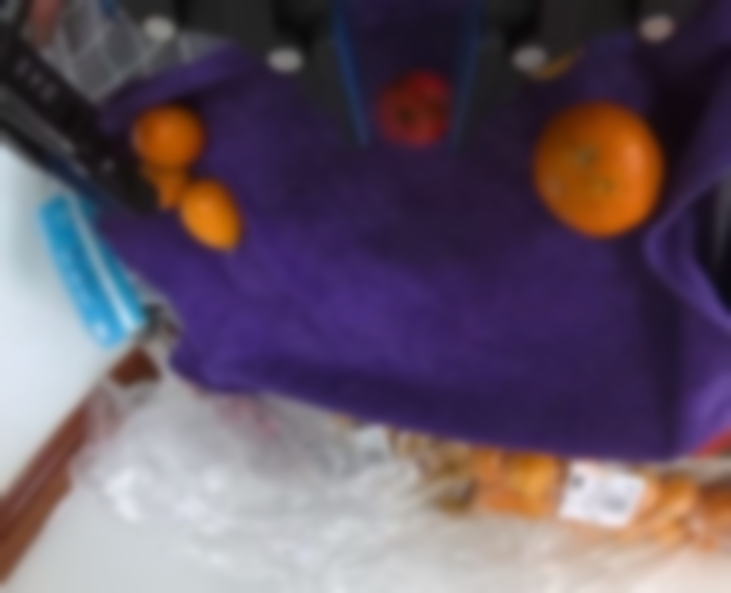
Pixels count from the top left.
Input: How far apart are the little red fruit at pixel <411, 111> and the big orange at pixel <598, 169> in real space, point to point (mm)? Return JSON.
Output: {"value_mm": 67}
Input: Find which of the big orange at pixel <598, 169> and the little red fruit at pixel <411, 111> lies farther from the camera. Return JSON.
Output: {"value": "little red fruit"}
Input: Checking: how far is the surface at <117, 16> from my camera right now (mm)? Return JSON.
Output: {"value_mm": 187}
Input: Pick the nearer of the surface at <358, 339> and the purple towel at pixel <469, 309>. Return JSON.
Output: {"value": "purple towel at pixel <469, 309>"}
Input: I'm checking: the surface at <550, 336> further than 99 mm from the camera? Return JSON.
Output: {"value": true}
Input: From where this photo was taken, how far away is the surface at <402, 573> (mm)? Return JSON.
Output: {"value_mm": 253}
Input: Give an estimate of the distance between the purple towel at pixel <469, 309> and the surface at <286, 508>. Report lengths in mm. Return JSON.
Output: {"value_mm": 189}
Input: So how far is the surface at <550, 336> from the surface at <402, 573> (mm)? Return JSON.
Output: {"value_mm": 205}
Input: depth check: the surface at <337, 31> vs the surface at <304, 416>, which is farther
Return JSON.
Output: {"value": "surface at <304, 416>"}
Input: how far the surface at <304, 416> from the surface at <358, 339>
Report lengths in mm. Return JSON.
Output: {"value_mm": 90}
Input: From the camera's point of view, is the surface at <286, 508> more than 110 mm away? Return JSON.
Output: {"value": true}
